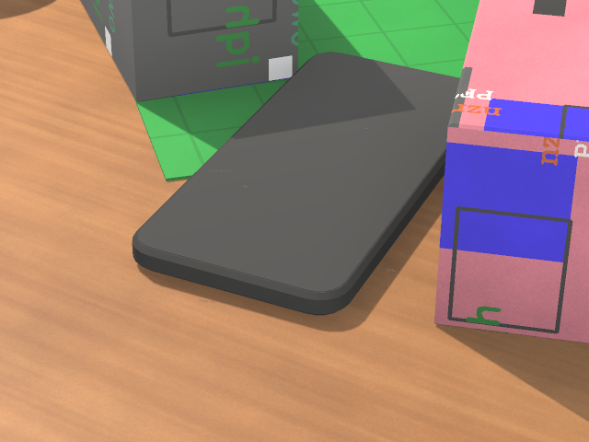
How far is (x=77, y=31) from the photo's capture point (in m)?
0.613

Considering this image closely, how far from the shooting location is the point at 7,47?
1.973 ft

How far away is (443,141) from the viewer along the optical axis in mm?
523

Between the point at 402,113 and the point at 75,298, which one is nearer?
the point at 75,298

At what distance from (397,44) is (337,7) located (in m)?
0.040

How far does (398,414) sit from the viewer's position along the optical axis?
41.7 cm

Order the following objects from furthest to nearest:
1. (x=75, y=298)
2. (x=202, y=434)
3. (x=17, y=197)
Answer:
(x=17, y=197) → (x=75, y=298) → (x=202, y=434)

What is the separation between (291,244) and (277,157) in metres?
0.052

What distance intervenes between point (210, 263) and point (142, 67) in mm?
119

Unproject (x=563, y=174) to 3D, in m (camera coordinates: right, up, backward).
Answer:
(0.072, 0.012, -0.416)

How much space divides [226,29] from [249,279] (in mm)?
134

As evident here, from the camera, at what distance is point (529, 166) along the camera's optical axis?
0.417m

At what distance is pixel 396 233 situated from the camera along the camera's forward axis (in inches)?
19.00

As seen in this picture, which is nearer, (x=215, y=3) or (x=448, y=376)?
(x=448, y=376)

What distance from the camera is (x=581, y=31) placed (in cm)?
46.3

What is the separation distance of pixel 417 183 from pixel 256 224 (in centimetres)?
5.7

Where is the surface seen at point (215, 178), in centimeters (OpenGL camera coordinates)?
(-2.5, 1.4, -50.2)

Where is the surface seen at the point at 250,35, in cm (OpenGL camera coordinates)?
(-1.6, 6.7, -56.3)

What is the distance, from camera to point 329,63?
57.2 centimetres

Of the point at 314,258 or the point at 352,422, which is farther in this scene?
the point at 314,258

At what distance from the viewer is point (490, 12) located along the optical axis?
1.556 feet

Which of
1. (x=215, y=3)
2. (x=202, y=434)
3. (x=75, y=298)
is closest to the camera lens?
(x=202, y=434)

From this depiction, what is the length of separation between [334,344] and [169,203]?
80 millimetres
